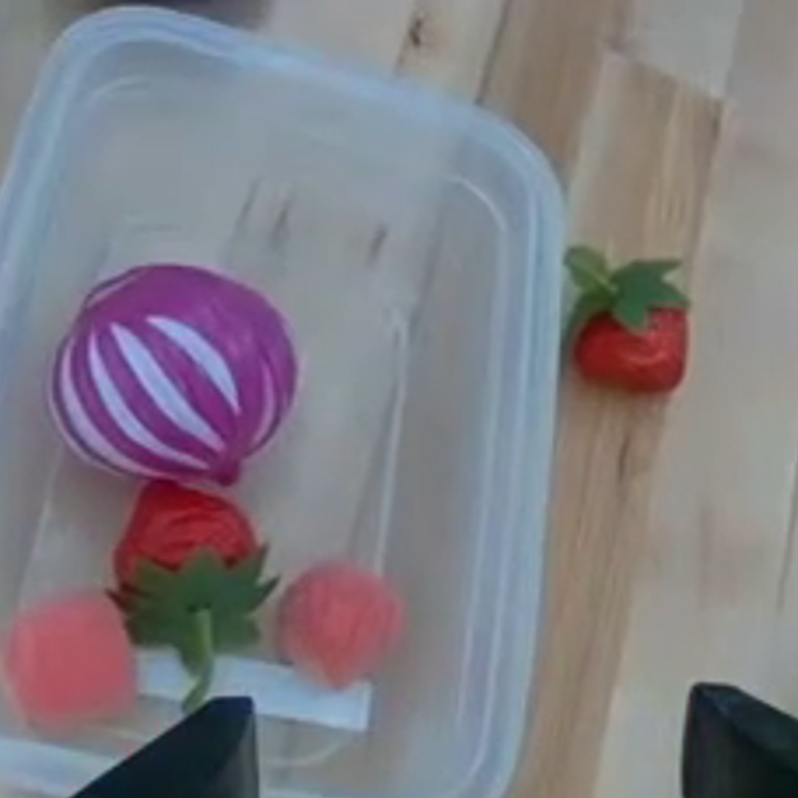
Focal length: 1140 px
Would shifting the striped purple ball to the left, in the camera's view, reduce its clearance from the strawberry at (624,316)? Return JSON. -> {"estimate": "no"}
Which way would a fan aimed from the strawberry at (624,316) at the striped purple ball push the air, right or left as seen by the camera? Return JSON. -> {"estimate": "left"}
